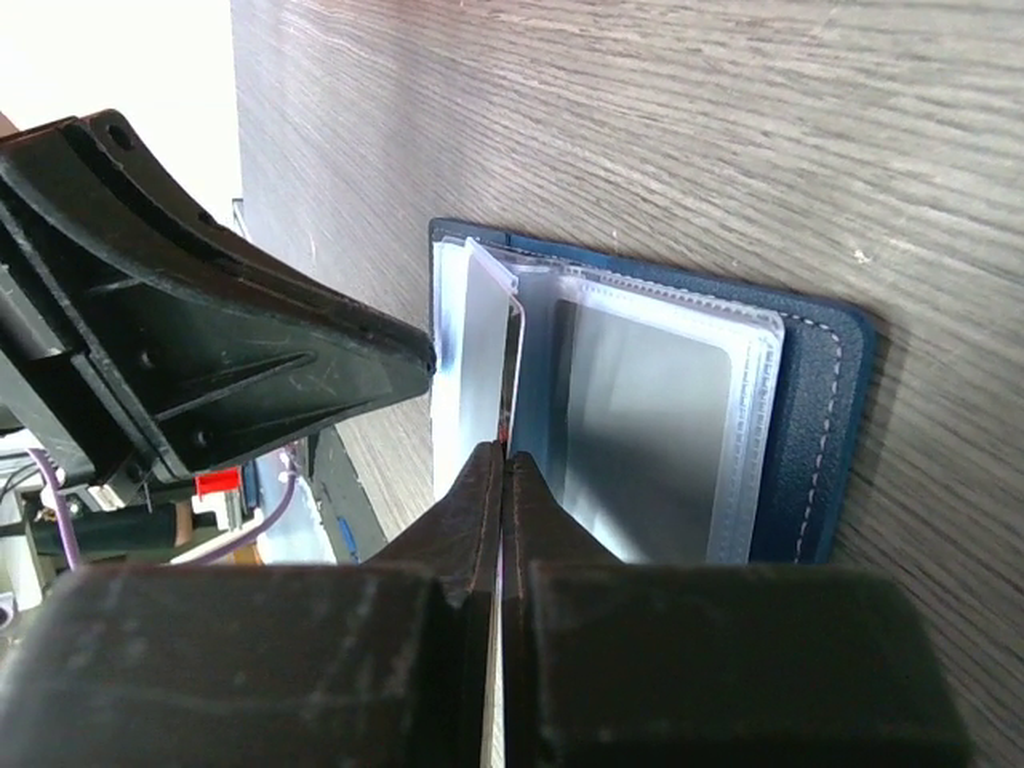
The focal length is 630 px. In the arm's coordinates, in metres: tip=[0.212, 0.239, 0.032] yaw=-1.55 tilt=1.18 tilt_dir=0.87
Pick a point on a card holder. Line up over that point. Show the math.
Card holder: pixel (826, 359)
Going straight down, the gripper lands at: (551, 450)
Gap right in the picture ≈ 0.071 m
Gap up in the picture ≈ 0.035 m
Picture right, in the arm's axes = (cos(yaw), sin(yaw)) = (cos(-1.55), sin(-1.55)) = (0.021, -1.000)
Picture up, in the arm's axes = (-sin(yaw), cos(yaw)) = (1.000, 0.021)
Move = gap right × picture right + gap up × picture up = 0.071 × (0.021, -1.000) + 0.035 × (1.000, 0.021) = (0.036, -0.070) m
New position = tip + move = (0.212, 0.239) + (0.036, -0.070) = (0.248, 0.169) m
Length of the move = √(0.036² + (-0.070)²) = 0.079 m
Lined up before moving (within 0.02 m)? 0.079 ≥ 0.02, so no
